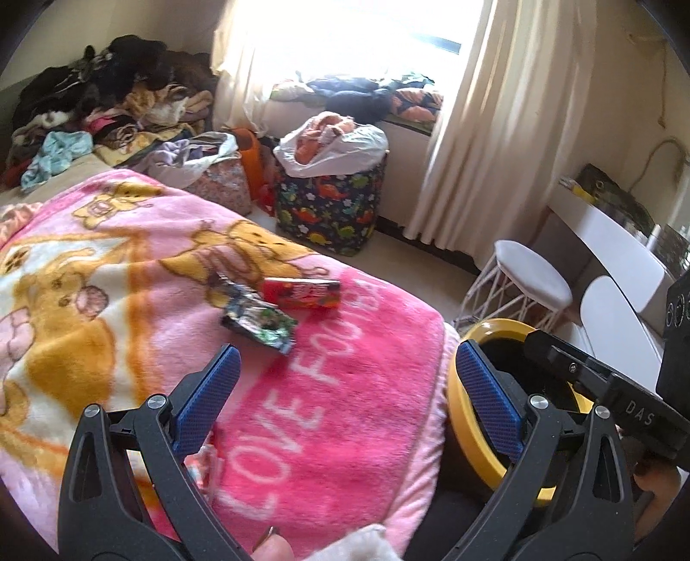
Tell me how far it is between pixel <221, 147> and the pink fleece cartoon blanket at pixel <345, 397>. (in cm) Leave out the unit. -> 135.5
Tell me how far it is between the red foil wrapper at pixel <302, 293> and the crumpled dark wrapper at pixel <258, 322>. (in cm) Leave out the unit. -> 6.4
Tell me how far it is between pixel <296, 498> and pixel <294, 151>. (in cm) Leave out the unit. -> 115.8
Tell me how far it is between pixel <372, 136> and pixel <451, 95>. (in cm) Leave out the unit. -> 43.4
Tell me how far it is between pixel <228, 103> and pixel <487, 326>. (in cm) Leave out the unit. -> 177.1
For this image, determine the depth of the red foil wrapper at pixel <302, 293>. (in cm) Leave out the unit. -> 29.9
